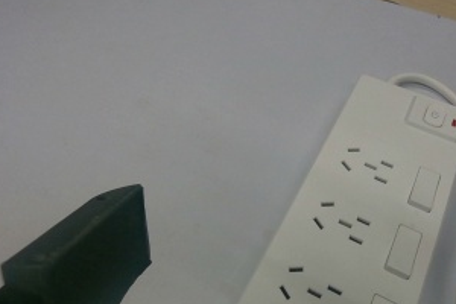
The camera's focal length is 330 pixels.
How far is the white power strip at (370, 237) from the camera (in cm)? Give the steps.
True size ≈ 8.5 cm
Edge pixels: (288, 211), (431, 257)
Apparent size = √((431 − 288)² + (257 − 211)²) = 150 px
Distance from the camera = focal length × true size / apparent size = 330 × 8.5 / 150 = 18.7 cm
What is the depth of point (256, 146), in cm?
25.2
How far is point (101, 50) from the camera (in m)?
0.31
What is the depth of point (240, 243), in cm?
21.6
